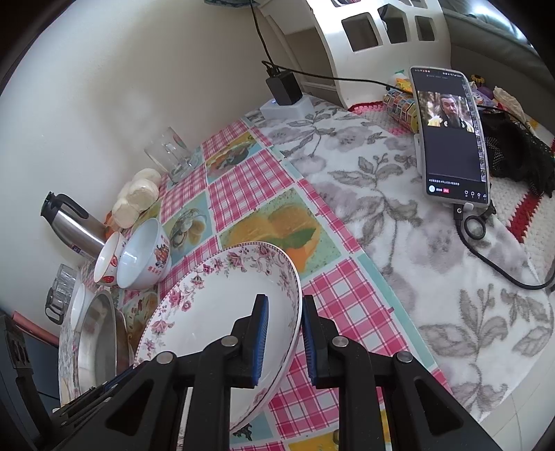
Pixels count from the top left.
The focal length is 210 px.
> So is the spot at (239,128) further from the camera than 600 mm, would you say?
No
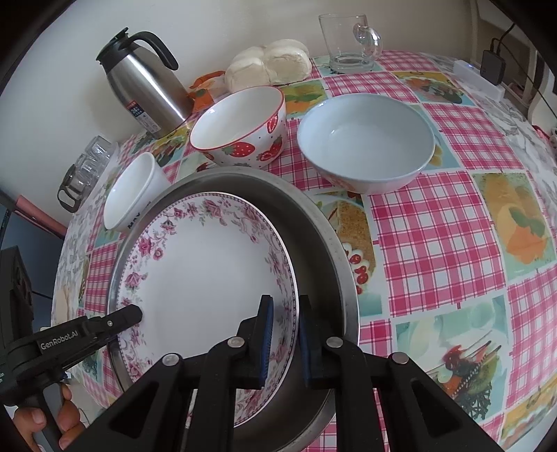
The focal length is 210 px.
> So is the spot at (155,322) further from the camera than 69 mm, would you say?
Yes
